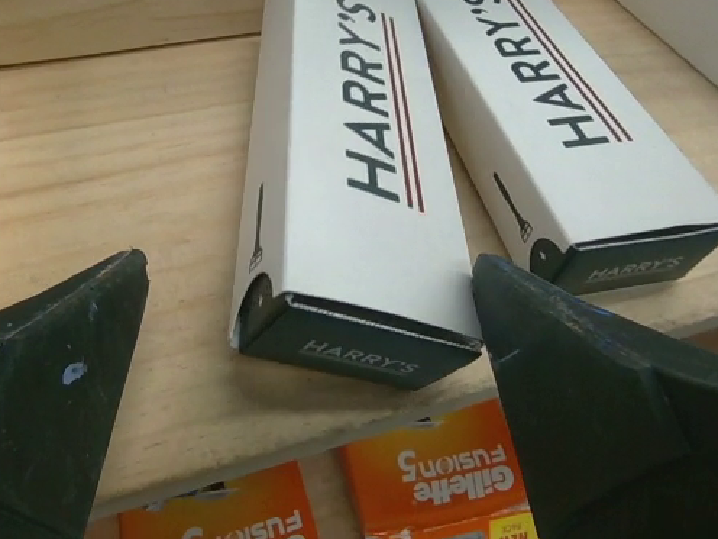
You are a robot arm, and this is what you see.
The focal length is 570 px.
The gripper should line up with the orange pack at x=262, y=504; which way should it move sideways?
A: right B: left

B

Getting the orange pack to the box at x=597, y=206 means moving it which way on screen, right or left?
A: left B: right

B

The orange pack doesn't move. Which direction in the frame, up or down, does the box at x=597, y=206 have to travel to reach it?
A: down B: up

A

